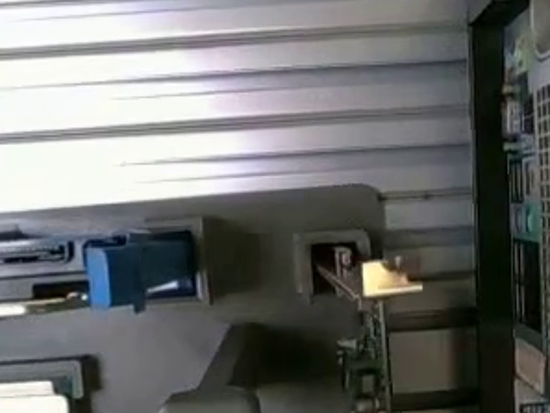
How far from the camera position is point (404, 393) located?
34.4cm

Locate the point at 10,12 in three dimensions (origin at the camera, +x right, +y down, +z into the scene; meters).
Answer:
(-0.123, -0.090, 0.347)

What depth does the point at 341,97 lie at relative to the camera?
13.42 inches

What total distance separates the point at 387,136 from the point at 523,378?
125 millimetres

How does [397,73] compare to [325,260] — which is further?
[397,73]

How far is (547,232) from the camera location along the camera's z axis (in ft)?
0.89

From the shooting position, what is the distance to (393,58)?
1.112 feet

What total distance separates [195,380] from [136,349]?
0.102ft

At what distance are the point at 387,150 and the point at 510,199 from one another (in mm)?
60

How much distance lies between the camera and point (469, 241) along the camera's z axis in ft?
1.11

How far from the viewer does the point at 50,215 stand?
1.133 ft

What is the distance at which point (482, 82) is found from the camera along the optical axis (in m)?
0.32

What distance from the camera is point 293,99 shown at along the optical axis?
342mm

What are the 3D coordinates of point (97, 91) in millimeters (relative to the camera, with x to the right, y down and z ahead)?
(-82, -53, 346)

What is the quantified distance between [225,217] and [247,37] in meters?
0.08

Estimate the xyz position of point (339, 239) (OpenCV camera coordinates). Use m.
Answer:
(0.027, 0.014, 0.300)

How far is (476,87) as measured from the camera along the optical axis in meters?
0.32

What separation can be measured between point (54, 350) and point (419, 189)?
185 mm

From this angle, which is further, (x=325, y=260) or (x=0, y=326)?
(x=0, y=326)

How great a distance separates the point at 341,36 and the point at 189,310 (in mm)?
145

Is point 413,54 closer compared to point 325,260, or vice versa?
point 325,260
